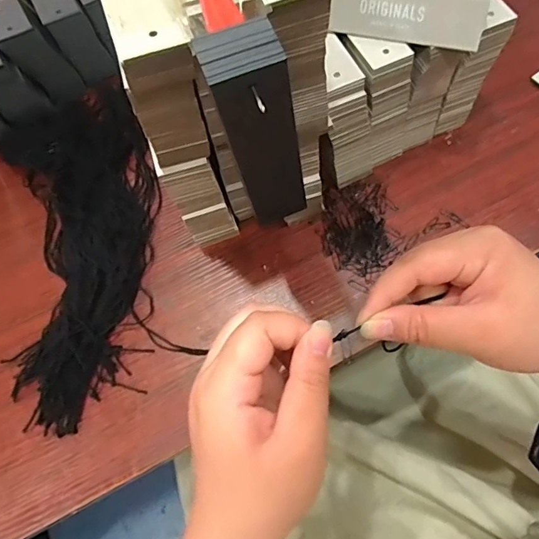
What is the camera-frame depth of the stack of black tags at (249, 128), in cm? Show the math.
Edge pixels: (230, 26), (300, 211)
Actual size across the line of sight ≈ 9.8 cm
Size in the image = sqrt((300 - 230)^2 + (211 - 26)^2) = 198 px
Focal length ≈ 480 px
Distance from the camera = focal length * actual size / size in the image = 480 * 9.8 / 198 = 23.8 cm
